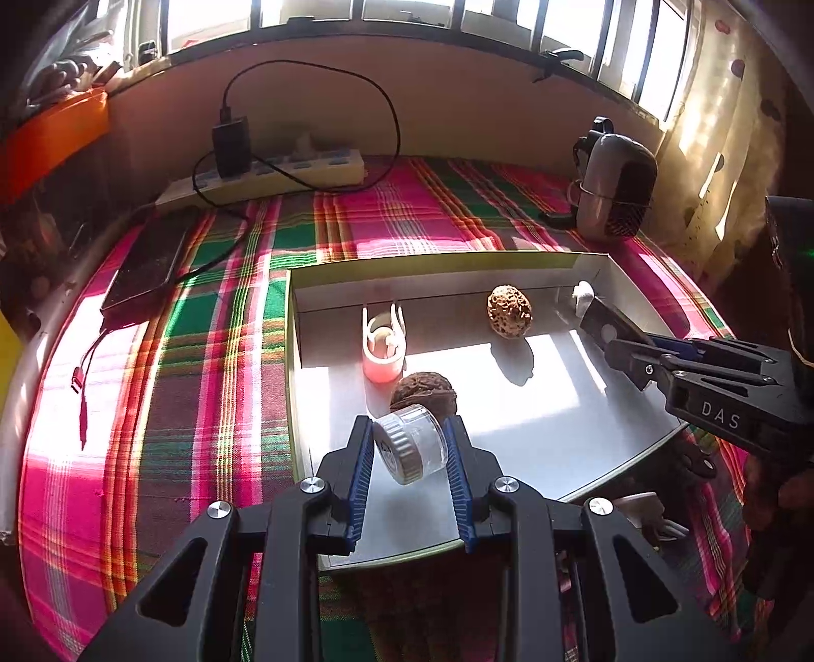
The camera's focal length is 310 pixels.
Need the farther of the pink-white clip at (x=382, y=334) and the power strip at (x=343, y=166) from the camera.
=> power strip
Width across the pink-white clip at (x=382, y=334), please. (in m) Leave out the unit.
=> 0.022
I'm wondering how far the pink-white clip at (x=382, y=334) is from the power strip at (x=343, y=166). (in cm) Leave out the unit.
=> 24.6
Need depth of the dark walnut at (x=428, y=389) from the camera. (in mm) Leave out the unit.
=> 135
